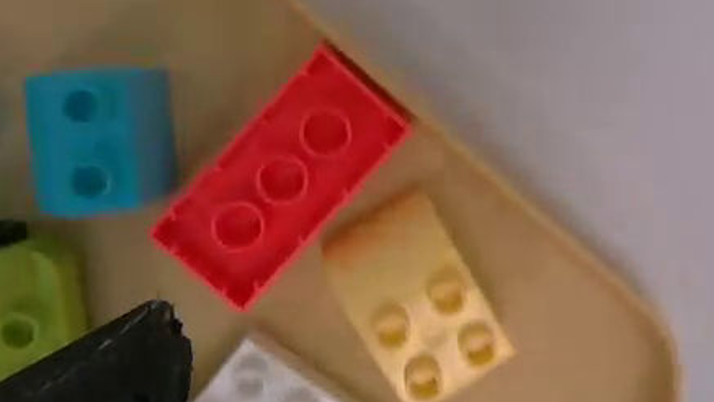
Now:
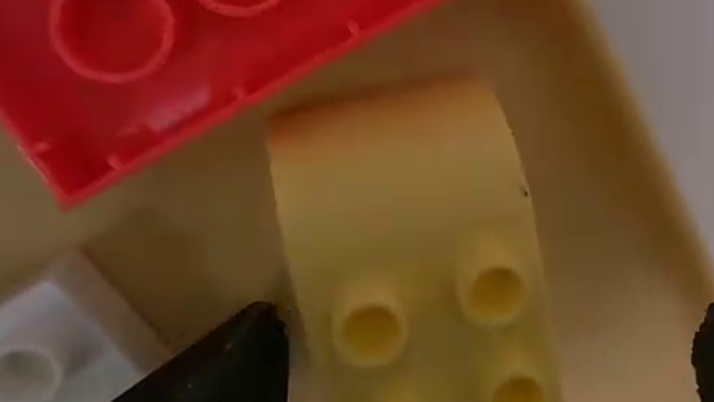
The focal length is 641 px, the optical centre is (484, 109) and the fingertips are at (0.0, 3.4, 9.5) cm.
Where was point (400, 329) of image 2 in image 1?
[410, 329]
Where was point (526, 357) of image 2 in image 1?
[482, 330]
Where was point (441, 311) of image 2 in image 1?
[429, 317]
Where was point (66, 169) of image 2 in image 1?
[236, 296]
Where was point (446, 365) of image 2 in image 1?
[442, 343]
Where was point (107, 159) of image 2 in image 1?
[252, 286]
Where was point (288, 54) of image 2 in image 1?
[318, 213]
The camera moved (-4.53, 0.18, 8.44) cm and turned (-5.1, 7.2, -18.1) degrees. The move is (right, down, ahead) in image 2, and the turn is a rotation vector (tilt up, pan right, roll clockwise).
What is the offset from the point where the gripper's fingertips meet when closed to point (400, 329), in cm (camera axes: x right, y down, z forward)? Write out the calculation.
Match in image 1: (410, 329)
Lens distortion: small
Corrected for the turn = (410, 329) rotated by (5.1, -7.2, 18.1) degrees = (274, 227)
Parallax in x = 274 − 400 = -126 px
Pixels from centre = 274 − 484 = -210 px
Depth = (focal length × move right − pixels from centre × move ahead) ÷ parallax = (641 × (-4.53) − (-210) × 8.44) ÷ (-126) = (-2903.73 − (-1772.4)) ÷ (-126) = -1131.33 ÷ (-126) = 9.0 cm
Right of the camera = (x − centre x) × depth ÷ focal length = (400 − 484) × 9.0 ÷ 641 = -1.2 cm
Down from the camera = (y − centre y) × depth ÷ focal length = (329 − 109) × 9.0 ÷ 641 = 3.1 cm
Offset = (right, down, depth) − fingertips = (-1.2, 3.1, 9.0) − (0.0, 3.4, 9.5) = (-1.2, -0.3, -0.5) cm
Is that point where the fingertips would close? yes
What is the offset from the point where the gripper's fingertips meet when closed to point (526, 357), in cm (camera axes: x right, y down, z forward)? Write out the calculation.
Match in image 1: (482, 330)
Lens distortion: small
Corrected for the turn = (482, 330) rotated by (5.1, -7.2, 18.1) degrees = (344, 248)
Parallax in x = 344 − 526 = -182 px
Pixels from centre = 344 − 484 = -140 px
Depth = (focal length × move right − pixels from centre × move ahead) ÷ parallax = (641 × (-4.53) − (-140) × 8.44) ÷ (-182) = (-2903.73 − (-1181.6)) ÷ (-182) = -1722.13 ÷ (-182) = 9.5 cm
Right of the camera = (x − centre x) × depth ÷ focal length = (526 − 484) × 9.5 ÷ 641 = 0.6 cm
Down from the camera = (y − centre y) × depth ÷ focal length = (357 − 109) × 9.5 ÷ 641 = 3.7 cm
Offset = (right, down, depth) − fingertips = (0.6, 3.7, 9.5) − (0.0, 3.4, 9.5) = (0.6, 0.3, 0.0) cm
Is that point where the fingertips would close? yes
